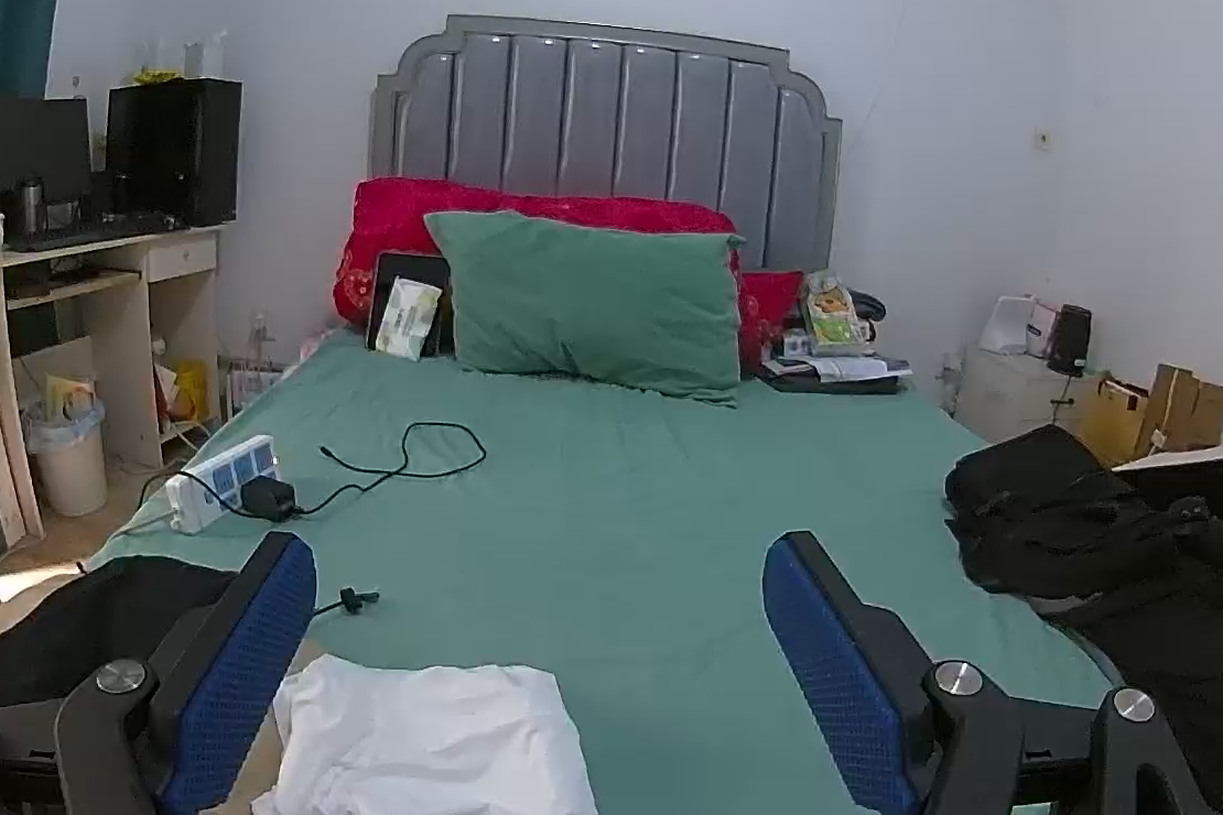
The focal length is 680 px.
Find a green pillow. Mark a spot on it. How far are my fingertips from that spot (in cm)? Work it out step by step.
Where the fingertips would meet: at (538, 531), depth ≈ 13.1 cm
Green pillow: at (617, 306), depth ≈ 139.7 cm
Ahead = object depth - fingertip depth = 139.7 - 13.1 = 126.6 cm
Right of the fingertips ≈ 16.0 cm
Down from the fingertips ≈ -13.2 cm
Straight-line distance = √(ahead² + right² + down²) = √(126.6² + 16.0² + (-13.2)²) = 128.3 cm
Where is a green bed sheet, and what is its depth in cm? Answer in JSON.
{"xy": [599, 555], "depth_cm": 79.2}
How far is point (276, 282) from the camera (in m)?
2.080
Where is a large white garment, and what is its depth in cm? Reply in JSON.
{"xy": [440, 773], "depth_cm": 39.8}
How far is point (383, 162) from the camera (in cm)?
196.3
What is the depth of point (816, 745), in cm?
48.5
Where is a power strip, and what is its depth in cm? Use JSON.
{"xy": [226, 470], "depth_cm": 78.6}
